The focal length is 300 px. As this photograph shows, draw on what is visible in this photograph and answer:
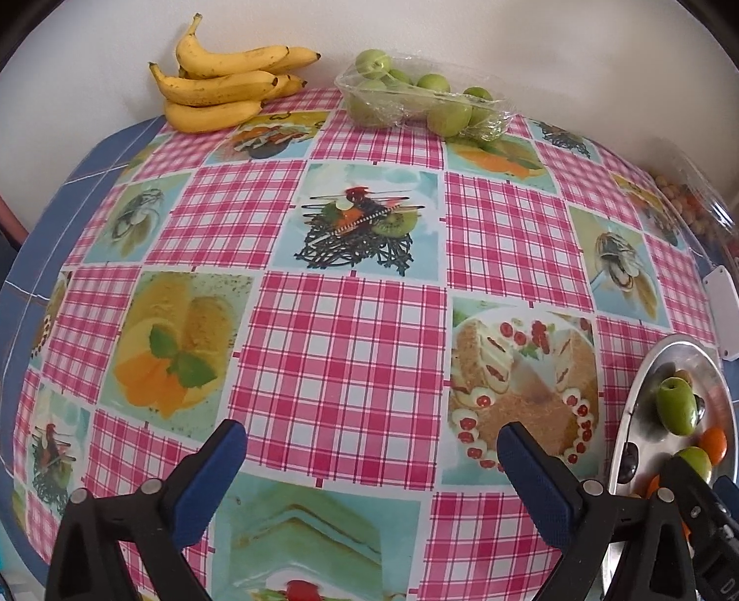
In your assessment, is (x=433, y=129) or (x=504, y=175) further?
(x=433, y=129)

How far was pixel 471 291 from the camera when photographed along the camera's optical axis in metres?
0.193

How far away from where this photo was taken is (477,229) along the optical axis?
0.721ft

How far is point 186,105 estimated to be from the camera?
0.962 ft

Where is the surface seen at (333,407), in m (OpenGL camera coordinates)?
(-0.020, -0.059, -0.159)

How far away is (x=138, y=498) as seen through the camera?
0.049 metres

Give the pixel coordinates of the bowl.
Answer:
(630, 430)

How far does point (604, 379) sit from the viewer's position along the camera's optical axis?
16.2cm

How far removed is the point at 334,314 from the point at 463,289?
8.6cm

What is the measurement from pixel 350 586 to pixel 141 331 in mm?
222

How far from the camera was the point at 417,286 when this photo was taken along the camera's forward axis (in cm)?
19.4

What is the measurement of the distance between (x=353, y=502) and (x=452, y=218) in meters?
0.207

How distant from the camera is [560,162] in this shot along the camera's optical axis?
0.284 m

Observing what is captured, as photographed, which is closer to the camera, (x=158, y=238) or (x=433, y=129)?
(x=158, y=238)

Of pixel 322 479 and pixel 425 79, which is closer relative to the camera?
pixel 322 479

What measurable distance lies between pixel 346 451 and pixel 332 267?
11.7 centimetres

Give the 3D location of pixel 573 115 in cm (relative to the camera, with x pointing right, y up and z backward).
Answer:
(29.9, 28.7, -31.0)

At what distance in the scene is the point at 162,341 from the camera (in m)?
0.176
